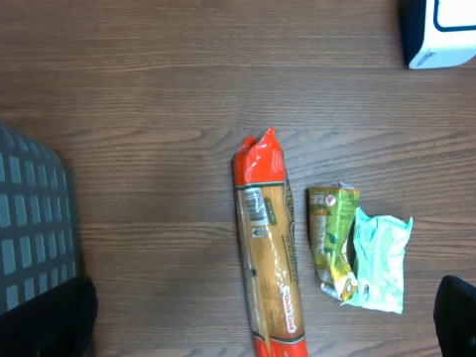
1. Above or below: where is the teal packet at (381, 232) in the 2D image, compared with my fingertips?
The teal packet at (381, 232) appears above the fingertips in the 2D image.
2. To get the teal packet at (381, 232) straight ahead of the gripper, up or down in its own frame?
To aim directly at the teal packet at (381, 232), the end effector must shift, in its own frame, down.
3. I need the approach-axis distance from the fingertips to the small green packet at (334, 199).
That'd be 0.259 m.
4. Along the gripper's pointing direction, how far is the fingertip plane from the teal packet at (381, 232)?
Close to 0.268 m.
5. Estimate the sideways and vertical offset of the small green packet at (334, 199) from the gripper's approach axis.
The alignment correction needed for the small green packet at (334, 199) in the gripper's frame is 0.086 m to the right and 0.115 m down.
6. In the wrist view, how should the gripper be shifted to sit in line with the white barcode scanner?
The move is 0.230 m to the right and 0.070 m up.
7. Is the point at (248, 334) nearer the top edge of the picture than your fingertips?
No.
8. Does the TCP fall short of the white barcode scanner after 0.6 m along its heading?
No
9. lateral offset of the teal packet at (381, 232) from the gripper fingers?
0.152 m to the right, more or less.
